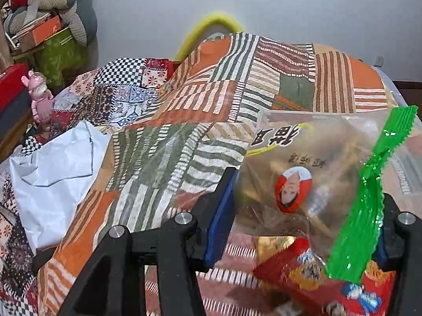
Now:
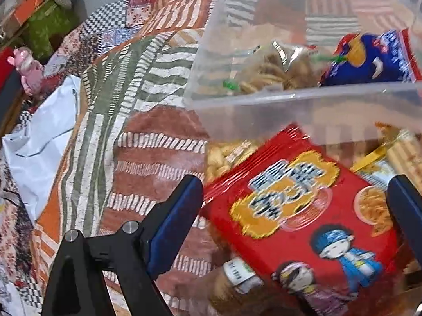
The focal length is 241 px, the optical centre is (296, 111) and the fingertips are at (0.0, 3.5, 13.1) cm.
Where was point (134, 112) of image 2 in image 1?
[181, 191]
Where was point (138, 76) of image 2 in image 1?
[183, 161]
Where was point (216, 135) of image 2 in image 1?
[264, 226]
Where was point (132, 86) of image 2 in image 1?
[178, 168]
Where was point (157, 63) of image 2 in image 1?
[199, 151]
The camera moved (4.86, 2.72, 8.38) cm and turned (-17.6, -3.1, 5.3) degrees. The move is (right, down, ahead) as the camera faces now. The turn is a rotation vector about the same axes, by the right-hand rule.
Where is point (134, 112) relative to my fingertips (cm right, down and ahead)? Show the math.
Match in image 1: (181, 191)
Lens distortion: too large to triangulate
Estimated depth ≈ 22.0 cm
Right of the camera ≈ -17.7 cm
Down from the camera ≈ 0.1 cm
Offset = (right, down, depth) - fingertips = (-17.7, 0.1, 22.0) - (0.0, 3.5, 13.1) = (-17.7, -3.4, 8.9) cm
Between the fingers? no
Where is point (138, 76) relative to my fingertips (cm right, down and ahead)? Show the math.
Match in image 1: (183, 161)
Lens distortion: too large to triangulate
Estimated depth ≈ 23.7 cm
Right of the camera ≈ -18.6 cm
Down from the camera ≈ -4.0 cm
Offset = (right, down, depth) - fingertips = (-18.6, -4.0, 23.7) - (0.0, 3.5, 13.1) = (-18.6, -7.5, 10.6) cm
Between the fingers? no
